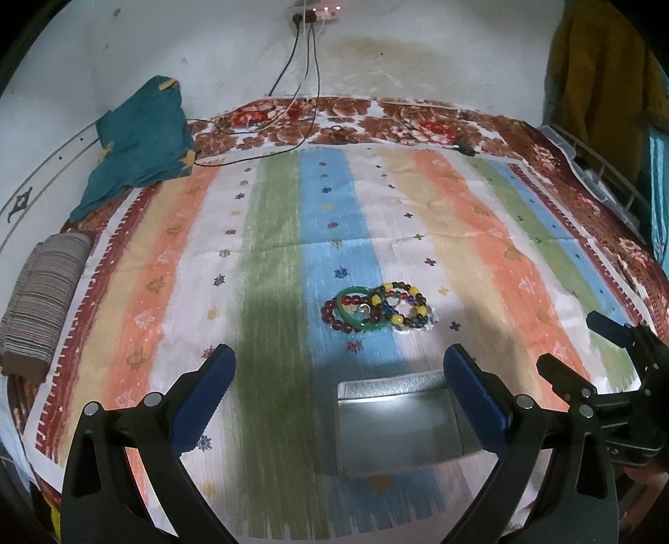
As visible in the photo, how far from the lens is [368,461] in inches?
8.30

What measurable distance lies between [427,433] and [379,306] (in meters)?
0.175

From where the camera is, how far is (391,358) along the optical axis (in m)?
0.295

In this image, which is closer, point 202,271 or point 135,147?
point 202,271

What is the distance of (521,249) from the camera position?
0.425 m

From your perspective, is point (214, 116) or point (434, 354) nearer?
point (434, 354)

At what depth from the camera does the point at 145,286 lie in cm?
34.4

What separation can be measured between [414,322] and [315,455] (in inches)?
8.09

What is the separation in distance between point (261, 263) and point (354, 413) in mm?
256

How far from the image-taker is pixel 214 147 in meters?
0.672

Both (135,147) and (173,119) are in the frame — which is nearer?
(135,147)

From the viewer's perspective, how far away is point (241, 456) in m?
0.203

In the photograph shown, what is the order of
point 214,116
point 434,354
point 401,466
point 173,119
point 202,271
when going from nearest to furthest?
point 401,466 → point 434,354 → point 202,271 → point 173,119 → point 214,116

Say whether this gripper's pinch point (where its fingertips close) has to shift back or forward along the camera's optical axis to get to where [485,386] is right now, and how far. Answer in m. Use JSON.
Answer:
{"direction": "back", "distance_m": 0.056}

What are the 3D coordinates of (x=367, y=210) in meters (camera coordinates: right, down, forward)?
(0.053, -0.123, 0.473)

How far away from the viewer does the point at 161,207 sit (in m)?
0.487

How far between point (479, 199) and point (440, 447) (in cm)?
52.5

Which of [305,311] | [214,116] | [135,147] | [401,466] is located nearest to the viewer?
[401,466]

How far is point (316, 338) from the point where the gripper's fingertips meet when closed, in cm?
18.5

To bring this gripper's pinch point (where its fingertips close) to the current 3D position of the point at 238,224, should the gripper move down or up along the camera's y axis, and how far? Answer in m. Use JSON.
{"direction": "up", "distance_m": 0.130}

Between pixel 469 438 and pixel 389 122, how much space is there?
0.892m

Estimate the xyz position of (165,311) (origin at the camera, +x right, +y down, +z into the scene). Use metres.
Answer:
(-0.259, 0.053, 0.318)

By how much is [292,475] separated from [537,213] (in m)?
0.770

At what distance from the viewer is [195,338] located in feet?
0.965

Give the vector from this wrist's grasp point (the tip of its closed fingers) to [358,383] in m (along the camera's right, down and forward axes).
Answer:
(0.018, 0.062, 0.087)

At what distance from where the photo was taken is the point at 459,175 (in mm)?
593

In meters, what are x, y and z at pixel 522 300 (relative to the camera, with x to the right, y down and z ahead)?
(0.305, 0.040, 0.349)
